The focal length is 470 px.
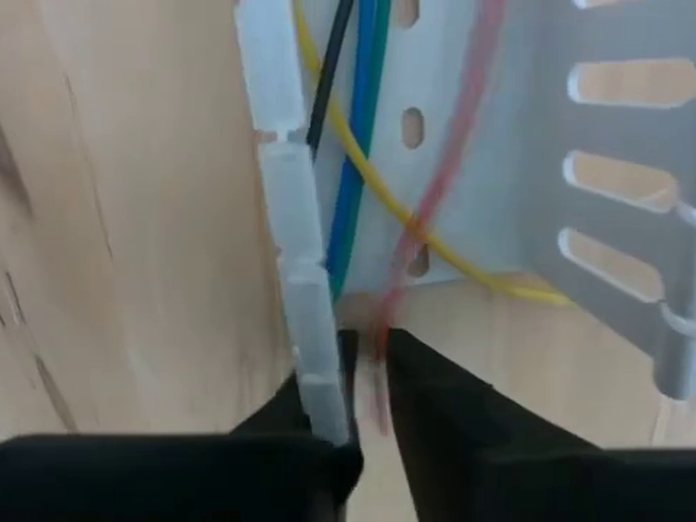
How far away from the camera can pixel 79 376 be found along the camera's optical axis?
10.2cm

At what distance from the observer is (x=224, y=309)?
0.101 metres

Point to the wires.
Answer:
[357,160]

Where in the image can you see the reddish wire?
[392,300]

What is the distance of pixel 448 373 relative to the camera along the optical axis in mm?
82

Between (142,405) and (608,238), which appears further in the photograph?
(142,405)

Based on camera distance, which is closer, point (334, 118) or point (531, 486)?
point (531, 486)

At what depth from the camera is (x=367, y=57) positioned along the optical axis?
8.6 cm

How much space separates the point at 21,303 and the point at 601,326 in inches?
5.15

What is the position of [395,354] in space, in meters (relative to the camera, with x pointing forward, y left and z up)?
(0.096, -0.009, -0.019)

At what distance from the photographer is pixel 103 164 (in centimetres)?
8.8

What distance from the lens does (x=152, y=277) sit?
9.7 cm

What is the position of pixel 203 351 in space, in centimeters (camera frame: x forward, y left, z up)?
(10.4, 3.2, -2.0)

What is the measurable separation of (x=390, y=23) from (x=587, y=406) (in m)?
0.103

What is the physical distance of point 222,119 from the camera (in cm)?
8.8

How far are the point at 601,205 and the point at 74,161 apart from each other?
0.315ft

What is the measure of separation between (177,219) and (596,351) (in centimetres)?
10.2

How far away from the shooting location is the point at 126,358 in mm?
102

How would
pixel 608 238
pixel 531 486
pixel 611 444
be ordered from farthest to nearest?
pixel 611 444 > pixel 608 238 > pixel 531 486
